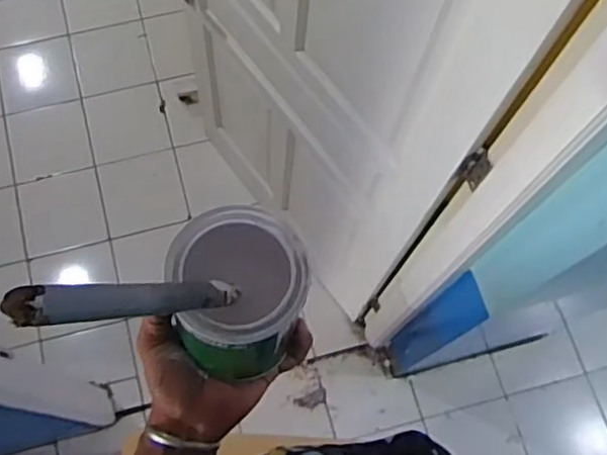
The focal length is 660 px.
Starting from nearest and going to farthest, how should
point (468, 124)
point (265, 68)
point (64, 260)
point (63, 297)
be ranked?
point (63, 297), point (468, 124), point (265, 68), point (64, 260)

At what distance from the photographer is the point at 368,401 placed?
2.534m

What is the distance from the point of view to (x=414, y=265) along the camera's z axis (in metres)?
1.690

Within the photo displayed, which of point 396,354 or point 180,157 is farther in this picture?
point 180,157

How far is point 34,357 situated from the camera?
8.533ft

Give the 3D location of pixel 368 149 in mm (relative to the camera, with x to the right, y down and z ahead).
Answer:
(143, -173, 1472)

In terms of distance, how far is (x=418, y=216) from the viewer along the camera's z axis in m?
1.426

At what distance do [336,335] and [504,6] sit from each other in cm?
195.4

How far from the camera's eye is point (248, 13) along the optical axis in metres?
1.603

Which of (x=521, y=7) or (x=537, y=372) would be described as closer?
(x=521, y=7)

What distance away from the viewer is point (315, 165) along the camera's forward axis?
1861mm

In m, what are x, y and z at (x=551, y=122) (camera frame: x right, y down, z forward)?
(0.317, -0.134, 0.864)

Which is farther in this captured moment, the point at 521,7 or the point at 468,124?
the point at 468,124

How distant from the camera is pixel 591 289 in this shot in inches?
99.95

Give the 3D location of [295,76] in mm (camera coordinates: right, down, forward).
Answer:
(-18, -357, 1569)

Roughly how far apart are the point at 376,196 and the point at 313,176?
1.271 ft

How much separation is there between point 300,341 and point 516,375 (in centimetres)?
221.0

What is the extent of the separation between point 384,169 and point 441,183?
0.245 m

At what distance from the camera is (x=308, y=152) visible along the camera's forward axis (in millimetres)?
1839

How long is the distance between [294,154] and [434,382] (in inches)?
45.21

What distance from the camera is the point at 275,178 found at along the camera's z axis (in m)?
2.232

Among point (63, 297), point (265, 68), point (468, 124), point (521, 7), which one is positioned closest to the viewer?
point (63, 297)

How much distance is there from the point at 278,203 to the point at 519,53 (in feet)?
5.149
